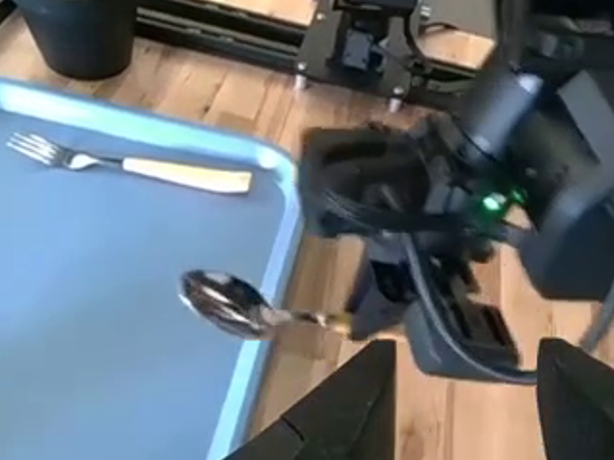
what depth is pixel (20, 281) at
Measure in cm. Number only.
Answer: 50.7
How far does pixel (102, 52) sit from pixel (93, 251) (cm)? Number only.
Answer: 22.6
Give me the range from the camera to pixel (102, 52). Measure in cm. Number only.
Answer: 65.5
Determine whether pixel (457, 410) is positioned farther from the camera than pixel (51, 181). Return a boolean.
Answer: false
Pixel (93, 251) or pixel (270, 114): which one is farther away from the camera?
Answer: pixel (270, 114)
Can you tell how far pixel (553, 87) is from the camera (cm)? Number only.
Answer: 23.8
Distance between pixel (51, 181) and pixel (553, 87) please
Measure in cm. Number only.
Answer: 45.9
